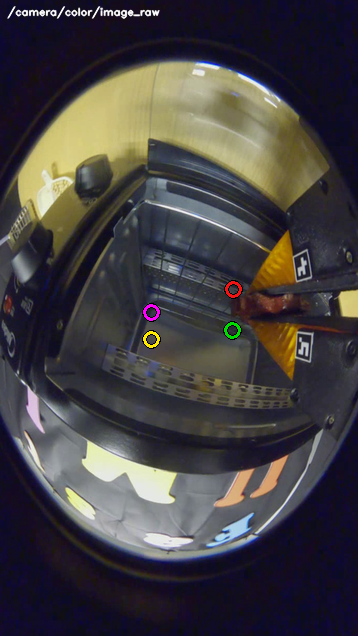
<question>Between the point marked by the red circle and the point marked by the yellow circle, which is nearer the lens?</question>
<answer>The point marked by the red circle.</answer>
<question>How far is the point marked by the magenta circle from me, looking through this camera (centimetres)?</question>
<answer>27.3 centimetres.</answer>
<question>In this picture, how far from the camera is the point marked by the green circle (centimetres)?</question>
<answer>27.1 centimetres.</answer>
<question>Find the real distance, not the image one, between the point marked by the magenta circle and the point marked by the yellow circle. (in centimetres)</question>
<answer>4.5 centimetres.</answer>
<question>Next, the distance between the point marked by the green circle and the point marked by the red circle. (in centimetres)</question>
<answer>10.9 centimetres.</answer>
